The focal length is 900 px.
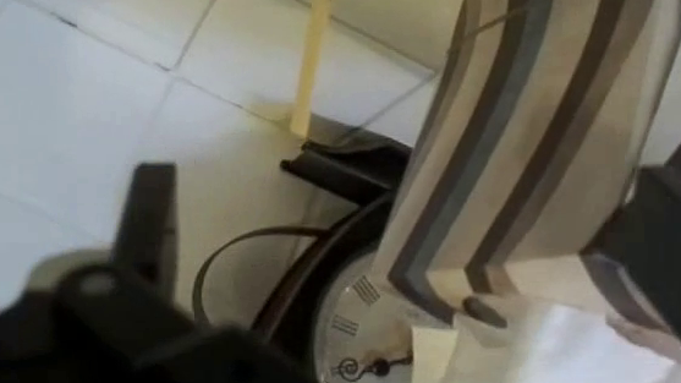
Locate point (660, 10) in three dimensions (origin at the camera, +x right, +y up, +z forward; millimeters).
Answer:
(86, 49, 249)

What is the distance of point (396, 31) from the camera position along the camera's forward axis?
40.8 cm

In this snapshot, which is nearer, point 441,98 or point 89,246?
point 441,98

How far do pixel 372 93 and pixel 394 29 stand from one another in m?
0.067

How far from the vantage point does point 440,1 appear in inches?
14.76

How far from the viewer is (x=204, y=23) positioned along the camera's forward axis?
46.4cm

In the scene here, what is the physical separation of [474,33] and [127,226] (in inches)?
8.77

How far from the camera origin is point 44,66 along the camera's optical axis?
20.21 inches

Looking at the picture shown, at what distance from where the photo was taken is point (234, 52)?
18.96 inches

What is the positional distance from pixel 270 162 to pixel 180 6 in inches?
5.07

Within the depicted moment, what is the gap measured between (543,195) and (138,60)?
33.7 cm

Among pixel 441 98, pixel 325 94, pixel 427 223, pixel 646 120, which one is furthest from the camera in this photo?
pixel 325 94

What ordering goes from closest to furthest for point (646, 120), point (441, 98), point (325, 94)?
point (646, 120), point (441, 98), point (325, 94)

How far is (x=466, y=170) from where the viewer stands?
0.973ft

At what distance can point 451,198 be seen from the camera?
0.971ft

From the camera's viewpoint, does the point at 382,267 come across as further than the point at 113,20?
No

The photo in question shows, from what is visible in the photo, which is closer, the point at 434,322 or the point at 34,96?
the point at 434,322

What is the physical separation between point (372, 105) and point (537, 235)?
0.798 ft

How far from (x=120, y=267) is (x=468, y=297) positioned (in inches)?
7.23

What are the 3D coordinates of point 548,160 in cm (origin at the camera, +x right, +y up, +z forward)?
(5.8, 0.9, 26.3)

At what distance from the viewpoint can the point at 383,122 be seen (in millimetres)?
500

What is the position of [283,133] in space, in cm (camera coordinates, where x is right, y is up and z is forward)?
(-3.6, 3.6, 55.4)

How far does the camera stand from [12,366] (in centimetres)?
11.0
